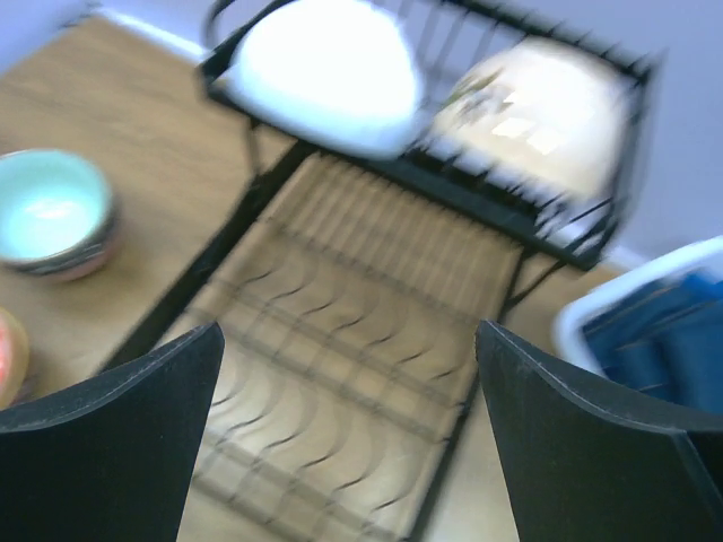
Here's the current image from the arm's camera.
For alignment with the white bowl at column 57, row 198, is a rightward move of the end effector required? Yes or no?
no
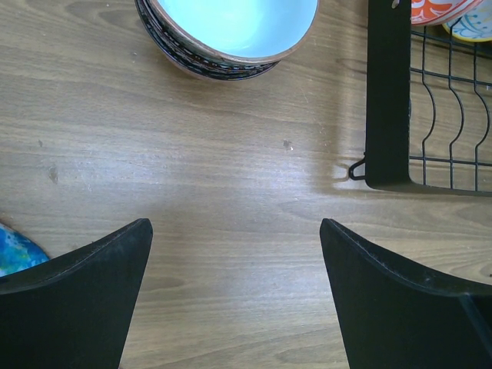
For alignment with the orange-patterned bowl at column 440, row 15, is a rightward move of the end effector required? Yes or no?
yes
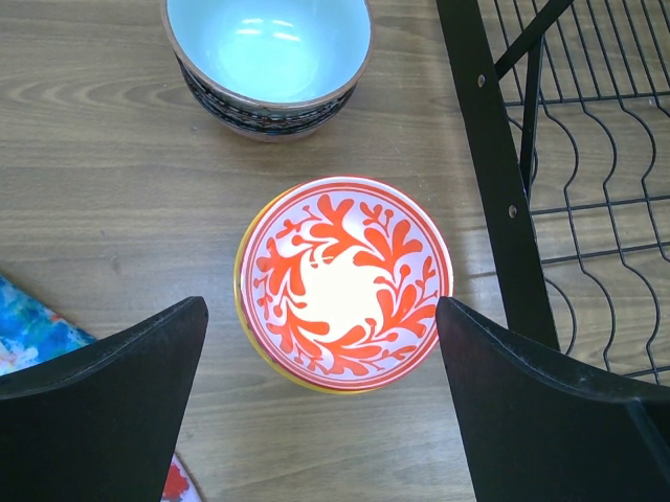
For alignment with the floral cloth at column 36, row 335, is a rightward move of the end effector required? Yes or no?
no
